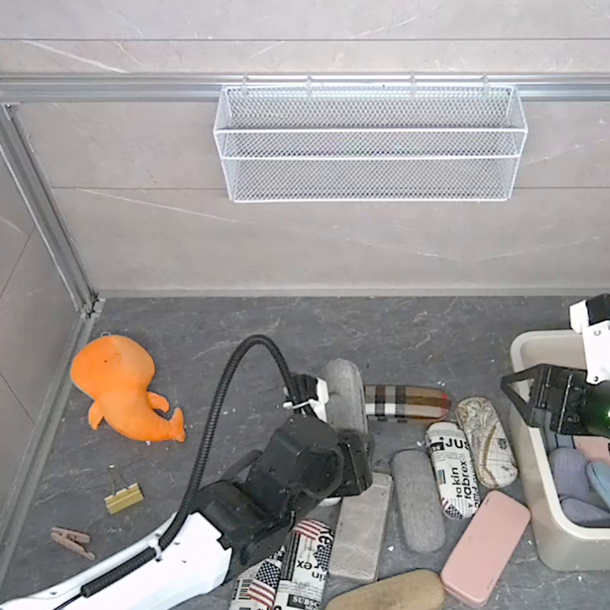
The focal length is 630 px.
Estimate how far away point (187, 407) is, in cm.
106.9
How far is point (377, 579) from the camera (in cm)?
86.5
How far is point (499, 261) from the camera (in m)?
1.218
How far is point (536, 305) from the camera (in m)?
1.216
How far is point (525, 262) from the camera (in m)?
1.221
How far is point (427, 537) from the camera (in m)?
0.888
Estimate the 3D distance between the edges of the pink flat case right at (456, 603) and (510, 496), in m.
0.174
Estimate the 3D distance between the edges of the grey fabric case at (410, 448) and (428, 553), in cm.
15.8
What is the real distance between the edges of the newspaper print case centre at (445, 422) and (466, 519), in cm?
15.5
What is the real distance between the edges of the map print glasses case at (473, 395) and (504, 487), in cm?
15.8
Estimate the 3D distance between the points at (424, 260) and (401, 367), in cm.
22.6
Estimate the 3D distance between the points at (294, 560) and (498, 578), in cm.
27.8
